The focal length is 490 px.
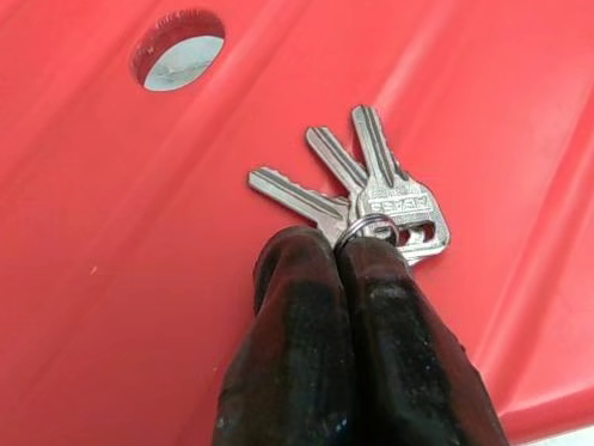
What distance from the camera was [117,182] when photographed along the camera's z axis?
0.127 meters

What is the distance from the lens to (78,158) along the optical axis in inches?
5.25

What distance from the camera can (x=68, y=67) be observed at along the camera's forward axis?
0.148 m

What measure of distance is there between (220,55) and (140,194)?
48mm

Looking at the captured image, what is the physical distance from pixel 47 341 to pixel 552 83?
0.137 metres

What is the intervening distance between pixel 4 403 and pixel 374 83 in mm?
116

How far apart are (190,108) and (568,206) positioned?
0.099 metres

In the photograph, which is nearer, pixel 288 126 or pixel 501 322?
pixel 501 322

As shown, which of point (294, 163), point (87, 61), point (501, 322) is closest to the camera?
point (501, 322)

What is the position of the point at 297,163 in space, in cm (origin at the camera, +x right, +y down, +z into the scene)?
(0.0, -1.5, 12.1)

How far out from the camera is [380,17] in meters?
0.135

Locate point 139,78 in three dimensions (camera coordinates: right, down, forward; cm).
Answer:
(-4.8, -4.4, 14.6)

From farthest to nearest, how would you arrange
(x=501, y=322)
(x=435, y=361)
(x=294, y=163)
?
(x=294, y=163) → (x=501, y=322) → (x=435, y=361)

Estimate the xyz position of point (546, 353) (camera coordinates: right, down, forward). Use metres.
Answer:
(0.050, 0.026, 0.095)

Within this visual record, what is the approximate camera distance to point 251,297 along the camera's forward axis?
108mm

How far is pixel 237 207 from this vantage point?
0.118 m

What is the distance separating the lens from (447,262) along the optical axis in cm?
10.6

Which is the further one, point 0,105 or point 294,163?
point 0,105

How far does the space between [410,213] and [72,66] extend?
11.2 cm

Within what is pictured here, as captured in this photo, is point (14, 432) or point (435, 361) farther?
point (14, 432)

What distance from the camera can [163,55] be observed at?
151 mm

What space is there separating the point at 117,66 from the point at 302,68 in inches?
2.23

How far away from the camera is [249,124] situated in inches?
5.03
